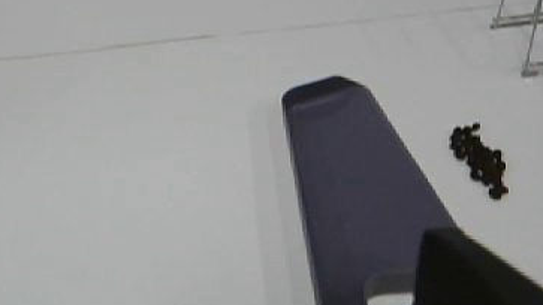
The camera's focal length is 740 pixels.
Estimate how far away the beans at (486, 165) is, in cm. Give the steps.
Actual span ≈ 6.3 cm
Edge pixels: (458, 127), (506, 192)
Span in pixels = √((506 - 458)² + (192 - 127)²) = 81 px
Depth = focal length × actual span / span in pixels = 740 × 6.3 / 81 = 57.6 cm
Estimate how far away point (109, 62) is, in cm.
65.6
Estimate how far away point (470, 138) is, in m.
0.554
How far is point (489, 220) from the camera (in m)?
0.501
